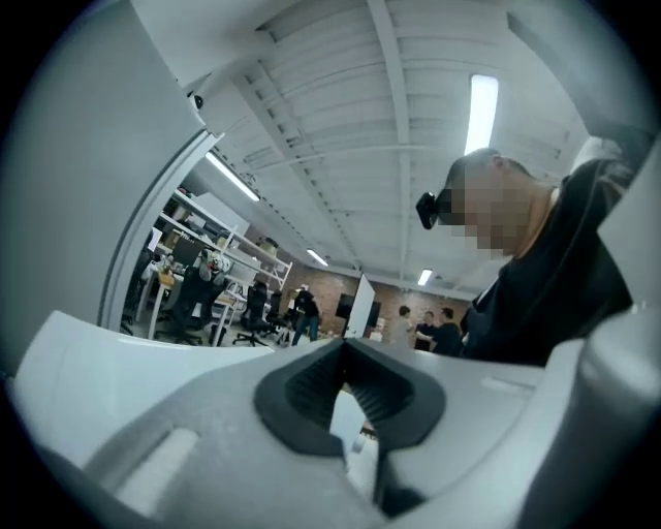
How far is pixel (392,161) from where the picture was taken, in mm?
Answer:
1521 millimetres
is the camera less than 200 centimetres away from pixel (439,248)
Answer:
no
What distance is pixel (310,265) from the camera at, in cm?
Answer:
534.2 centimetres
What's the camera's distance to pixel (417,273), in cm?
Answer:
409.4 centimetres
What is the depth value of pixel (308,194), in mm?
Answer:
2349 millimetres
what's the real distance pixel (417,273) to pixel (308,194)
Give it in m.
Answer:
3.572 metres
